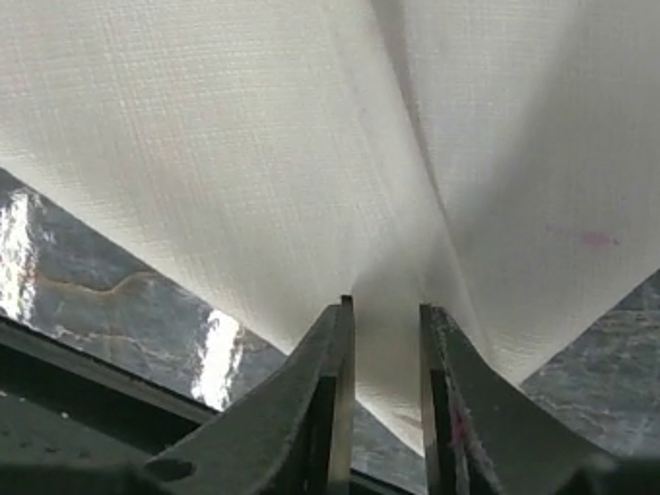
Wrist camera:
### Find the depth of the spot at [39, 152].
[1] 167 millimeters
[2] 113 millimeters
1

### Estimate, in the real 3D scene, the distance from the spot at [226, 55] to the spot at [235, 480].
[1] 55 millimeters
[2] 92 millimeters
2

### Is the spot at [127, 195] nearer to the camera than the spot at [235, 480], or the other way round?
[1] the spot at [127, 195]
[2] the spot at [235, 480]
2

### Checking: how far is the spot at [274, 132] from my camera right now?
[1] 90 millimeters
[2] 55 millimeters
[3] 34 millimeters
[4] 147 millimeters
4

### Distance of the spot at [226, 55] from the lens?
[1] 101 millimeters
[2] 143 millimeters
2

### Figure out whether the spot at [86, 183] or the spot at [563, 239] is nearer the camera.
[1] the spot at [563, 239]
[2] the spot at [86, 183]
1

